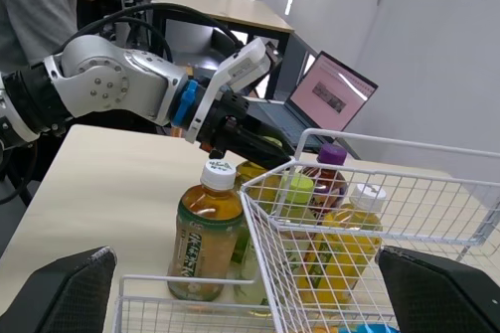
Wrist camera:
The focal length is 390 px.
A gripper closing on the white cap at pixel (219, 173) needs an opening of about 3 cm.
